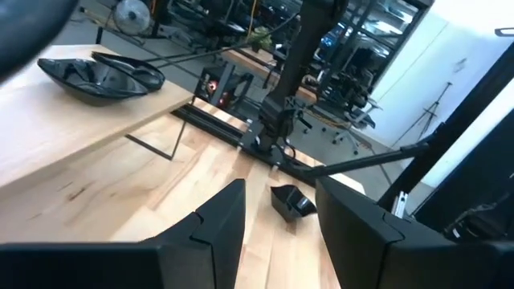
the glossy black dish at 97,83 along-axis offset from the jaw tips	20.9 cm
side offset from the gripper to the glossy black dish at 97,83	left by 19.7 cm
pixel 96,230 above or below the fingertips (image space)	below
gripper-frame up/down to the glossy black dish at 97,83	up by 2.2 cm
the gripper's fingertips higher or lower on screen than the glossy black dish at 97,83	lower
